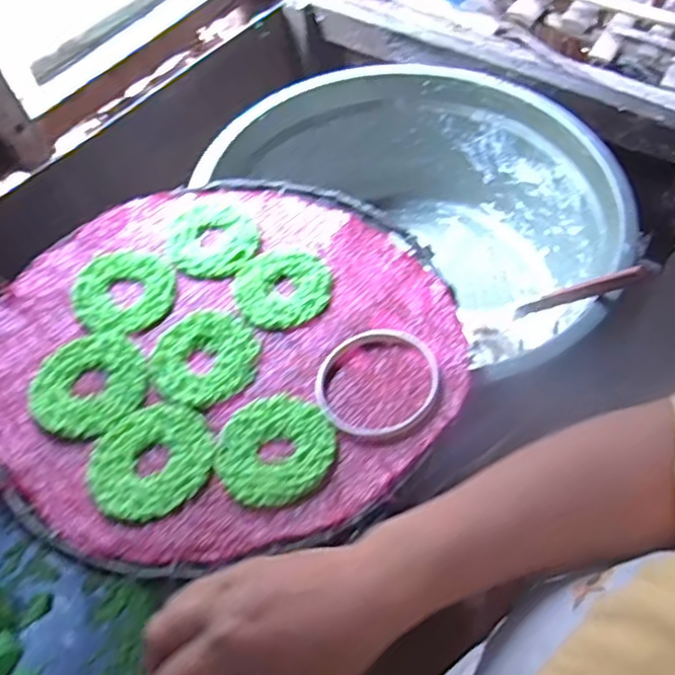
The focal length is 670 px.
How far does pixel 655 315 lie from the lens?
2.899 feet

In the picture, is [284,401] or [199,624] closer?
[199,624]

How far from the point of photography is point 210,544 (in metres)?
0.449

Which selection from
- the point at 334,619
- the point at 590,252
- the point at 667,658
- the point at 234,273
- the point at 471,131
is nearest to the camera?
the point at 667,658

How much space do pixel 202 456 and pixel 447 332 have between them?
0.662 feet

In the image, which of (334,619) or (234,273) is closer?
(334,619)

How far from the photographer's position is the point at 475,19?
2.946 ft

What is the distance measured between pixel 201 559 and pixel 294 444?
9.2 centimetres

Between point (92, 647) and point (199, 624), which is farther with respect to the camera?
point (92, 647)

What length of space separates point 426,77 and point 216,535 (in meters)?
0.535

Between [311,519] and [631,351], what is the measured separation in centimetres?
65.0

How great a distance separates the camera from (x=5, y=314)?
21.90 inches

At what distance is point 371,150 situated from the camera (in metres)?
0.801

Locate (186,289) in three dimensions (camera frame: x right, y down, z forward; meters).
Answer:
(-0.123, -0.041, 0.572)

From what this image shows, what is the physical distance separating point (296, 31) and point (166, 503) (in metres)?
0.628

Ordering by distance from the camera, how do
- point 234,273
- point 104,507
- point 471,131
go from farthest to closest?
point 471,131, point 234,273, point 104,507

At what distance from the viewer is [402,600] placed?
326 millimetres

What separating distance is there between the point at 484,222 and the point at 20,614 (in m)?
0.618

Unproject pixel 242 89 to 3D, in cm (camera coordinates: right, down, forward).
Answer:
(-12.1, -32.1, 86.3)

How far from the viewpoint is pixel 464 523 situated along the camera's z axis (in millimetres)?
338

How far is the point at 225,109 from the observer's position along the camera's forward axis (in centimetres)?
87.0

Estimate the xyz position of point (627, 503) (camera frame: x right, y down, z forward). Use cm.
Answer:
(14.6, 8.3, 33.0)

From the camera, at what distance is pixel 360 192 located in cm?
83.9
